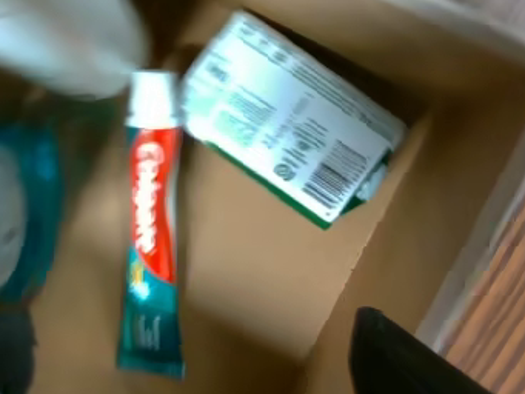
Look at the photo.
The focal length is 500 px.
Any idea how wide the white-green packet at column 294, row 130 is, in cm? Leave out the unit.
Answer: 5.5
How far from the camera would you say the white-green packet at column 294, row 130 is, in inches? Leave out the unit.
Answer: 8.2
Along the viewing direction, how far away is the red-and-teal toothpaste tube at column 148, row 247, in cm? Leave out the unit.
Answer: 21.8
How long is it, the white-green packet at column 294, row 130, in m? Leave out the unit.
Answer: 0.093
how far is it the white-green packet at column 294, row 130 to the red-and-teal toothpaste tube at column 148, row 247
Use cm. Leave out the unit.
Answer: 8.0
